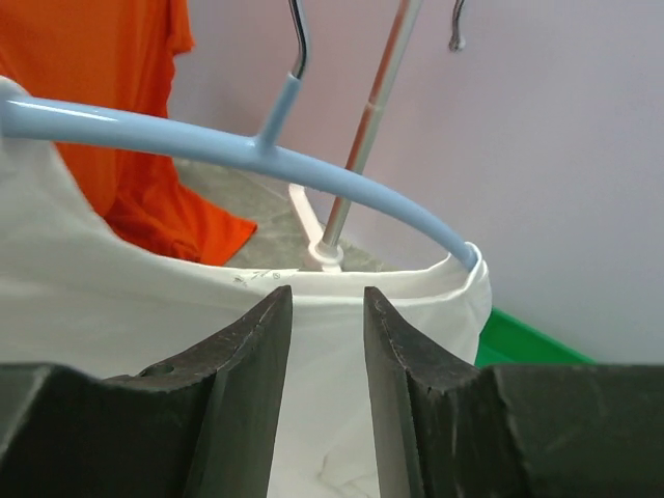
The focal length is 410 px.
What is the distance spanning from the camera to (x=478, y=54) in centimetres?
51.5

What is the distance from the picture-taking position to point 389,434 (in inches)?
2.94

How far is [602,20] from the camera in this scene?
17.50 inches

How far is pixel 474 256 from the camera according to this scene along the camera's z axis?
0.193 meters

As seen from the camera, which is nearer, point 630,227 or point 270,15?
point 630,227

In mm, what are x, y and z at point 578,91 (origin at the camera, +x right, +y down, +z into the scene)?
(283, -184, 479)

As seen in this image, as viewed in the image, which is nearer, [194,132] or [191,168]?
[194,132]

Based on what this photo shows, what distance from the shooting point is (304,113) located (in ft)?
2.226

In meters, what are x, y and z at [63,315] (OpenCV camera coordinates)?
(-0.092, 0.023, 0.135)

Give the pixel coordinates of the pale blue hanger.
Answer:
[332,171]

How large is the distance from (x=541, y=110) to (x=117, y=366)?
0.530 meters

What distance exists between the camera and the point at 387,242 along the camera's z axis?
2.240 feet

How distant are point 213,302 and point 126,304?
29 millimetres

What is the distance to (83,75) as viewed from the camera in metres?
0.347

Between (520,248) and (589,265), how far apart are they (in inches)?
3.52

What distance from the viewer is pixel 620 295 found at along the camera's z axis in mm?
540

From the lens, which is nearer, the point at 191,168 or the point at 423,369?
the point at 423,369

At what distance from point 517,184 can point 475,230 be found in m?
0.089
